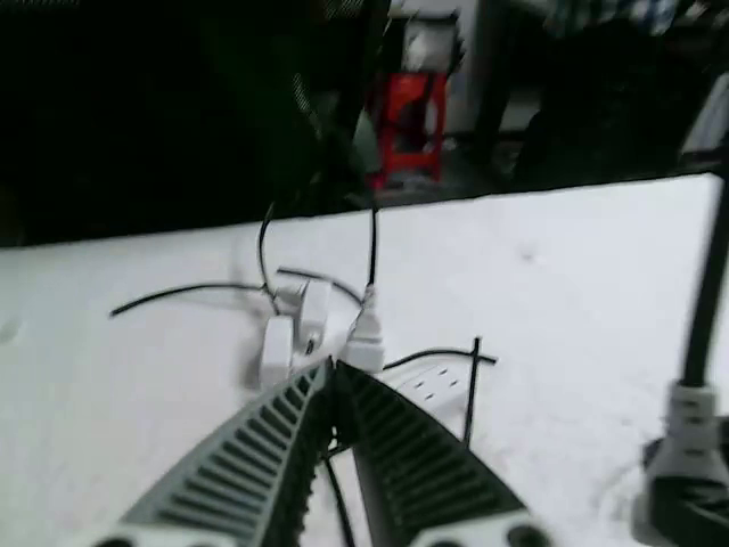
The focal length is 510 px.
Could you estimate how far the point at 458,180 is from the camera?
2492 mm

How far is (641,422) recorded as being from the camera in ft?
1.231

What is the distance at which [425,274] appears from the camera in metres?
0.502

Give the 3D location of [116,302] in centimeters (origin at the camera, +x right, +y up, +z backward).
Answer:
(-21.1, -2.5, -43.9)

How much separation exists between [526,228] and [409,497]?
53.4 centimetres

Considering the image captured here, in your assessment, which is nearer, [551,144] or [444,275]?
[444,275]

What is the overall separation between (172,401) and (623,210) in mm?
554

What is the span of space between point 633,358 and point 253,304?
32.4 cm

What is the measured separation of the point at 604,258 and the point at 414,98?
206.4 cm

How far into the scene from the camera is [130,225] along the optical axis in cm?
53.2

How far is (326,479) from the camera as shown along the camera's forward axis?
32.3 centimetres

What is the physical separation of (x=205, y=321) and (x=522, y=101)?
8.127ft

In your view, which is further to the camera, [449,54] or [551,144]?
[449,54]

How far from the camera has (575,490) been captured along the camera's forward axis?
0.328 m

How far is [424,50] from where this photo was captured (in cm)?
235.9

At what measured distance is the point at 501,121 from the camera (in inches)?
102.45

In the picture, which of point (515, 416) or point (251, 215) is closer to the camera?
point (515, 416)

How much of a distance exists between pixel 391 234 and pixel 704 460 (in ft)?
1.397

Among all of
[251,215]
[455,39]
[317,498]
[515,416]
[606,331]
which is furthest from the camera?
[455,39]

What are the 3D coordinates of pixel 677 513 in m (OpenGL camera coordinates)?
(0.088, -0.067, -0.144)

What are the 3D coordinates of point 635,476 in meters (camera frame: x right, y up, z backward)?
(0.177, -0.133, -0.338)

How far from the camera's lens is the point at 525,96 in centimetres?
254.1

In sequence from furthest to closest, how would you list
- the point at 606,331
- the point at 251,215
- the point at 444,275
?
the point at 251,215
the point at 444,275
the point at 606,331
